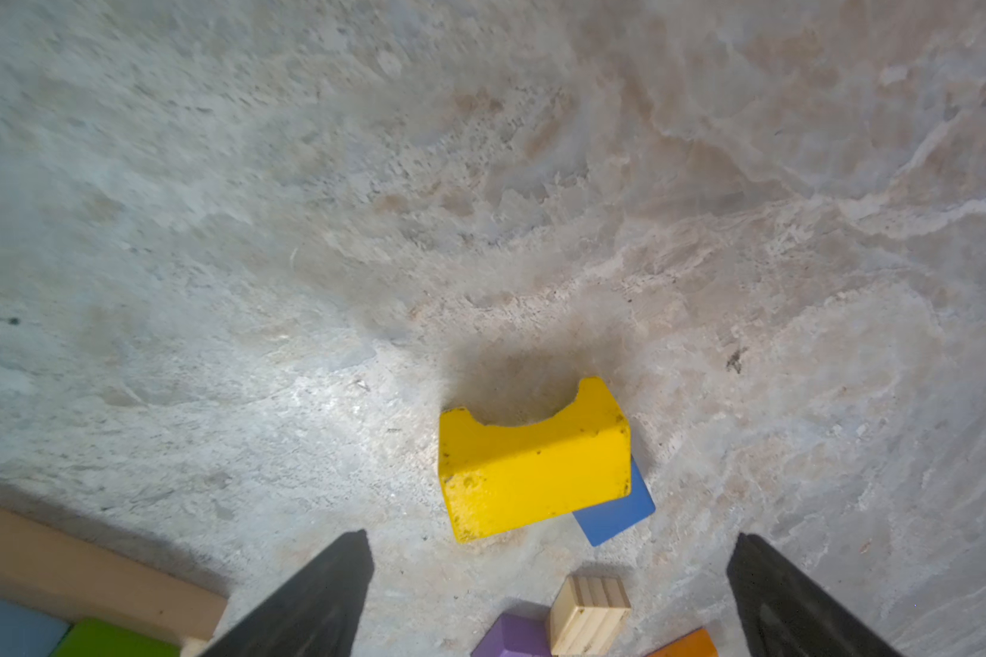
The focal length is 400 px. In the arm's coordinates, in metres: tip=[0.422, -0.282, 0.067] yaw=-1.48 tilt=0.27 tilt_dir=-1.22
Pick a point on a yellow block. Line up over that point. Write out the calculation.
Yellow block: pixel (532, 474)
Spot straight below the gripper: (523, 468)
Gap right in the picture ~ 0.002 m
Gap up in the picture ~ -0.003 m
Picture right, in the arm's axes = (cos(yaw), sin(yaw)) = (cos(-1.48), sin(-1.48)) = (0.091, -0.996)
Picture up, in the arm's axes = (-sin(yaw), cos(yaw)) = (0.996, 0.091)
Move = gap right * picture right + gap up * picture up = 0.002 * (0.091, -0.996) + (-0.003) * (0.996, 0.091) = (-0.003, -0.002) m
Goal = tip + move = (0.422, -0.282) + (-0.003, -0.002) = (0.419, -0.284) m
Length of the move = sqrt((-0.003)**2 + (-0.002)**2) = 0.004 m
Lined up before the move (within 0.02 m)? 0.004 < 0.02, so yes
